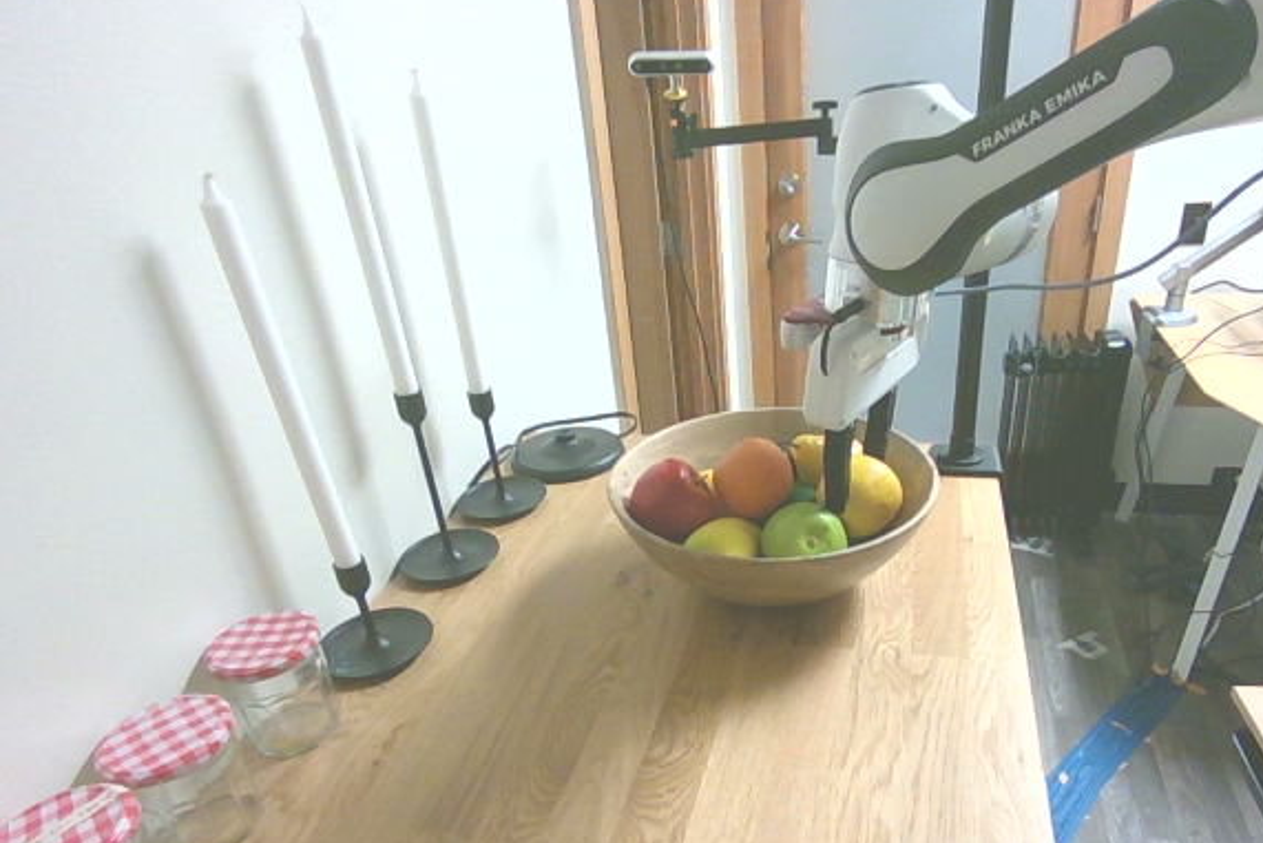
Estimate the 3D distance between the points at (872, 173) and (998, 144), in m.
0.084
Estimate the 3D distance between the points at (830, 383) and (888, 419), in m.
0.159
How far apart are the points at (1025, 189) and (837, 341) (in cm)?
19.8
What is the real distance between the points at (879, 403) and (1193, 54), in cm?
41.2
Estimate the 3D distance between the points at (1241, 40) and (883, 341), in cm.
34.4
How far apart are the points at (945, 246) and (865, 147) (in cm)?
14.9
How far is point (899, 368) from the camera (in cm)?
79.4
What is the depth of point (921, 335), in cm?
82.3
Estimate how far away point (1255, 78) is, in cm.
44.7
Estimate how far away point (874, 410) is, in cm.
83.2
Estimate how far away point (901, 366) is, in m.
0.798
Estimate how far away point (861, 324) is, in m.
0.712
